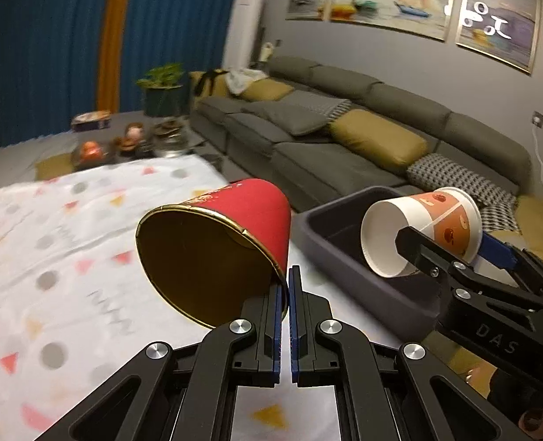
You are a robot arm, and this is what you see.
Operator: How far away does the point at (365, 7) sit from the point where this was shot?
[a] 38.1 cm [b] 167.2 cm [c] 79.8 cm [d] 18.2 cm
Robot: b
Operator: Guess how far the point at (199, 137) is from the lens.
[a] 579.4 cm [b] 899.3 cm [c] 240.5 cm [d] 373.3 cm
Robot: c
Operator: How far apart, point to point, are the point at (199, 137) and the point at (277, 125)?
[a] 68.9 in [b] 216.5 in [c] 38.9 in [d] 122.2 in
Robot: c
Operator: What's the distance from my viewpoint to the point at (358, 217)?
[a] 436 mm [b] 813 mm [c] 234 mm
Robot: a
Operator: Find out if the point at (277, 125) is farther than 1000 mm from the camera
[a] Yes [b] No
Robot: a
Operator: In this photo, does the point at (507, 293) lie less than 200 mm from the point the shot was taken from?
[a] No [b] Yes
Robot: b
